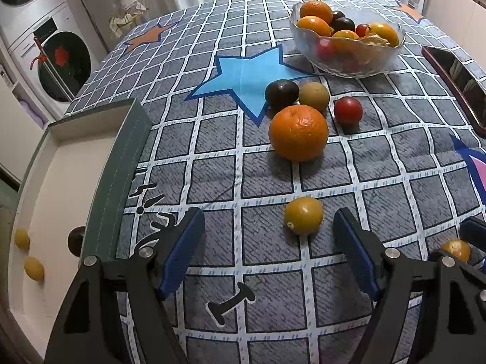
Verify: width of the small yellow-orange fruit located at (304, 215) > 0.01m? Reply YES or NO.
YES
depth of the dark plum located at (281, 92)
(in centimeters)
Roughly 16.2cm
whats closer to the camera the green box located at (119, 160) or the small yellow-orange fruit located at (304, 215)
The small yellow-orange fruit
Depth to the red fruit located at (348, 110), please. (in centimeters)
Roughly 14.8cm
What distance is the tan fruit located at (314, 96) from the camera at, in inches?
Roughly 6.1in
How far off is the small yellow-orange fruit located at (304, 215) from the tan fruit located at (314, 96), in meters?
Roughly 0.092m
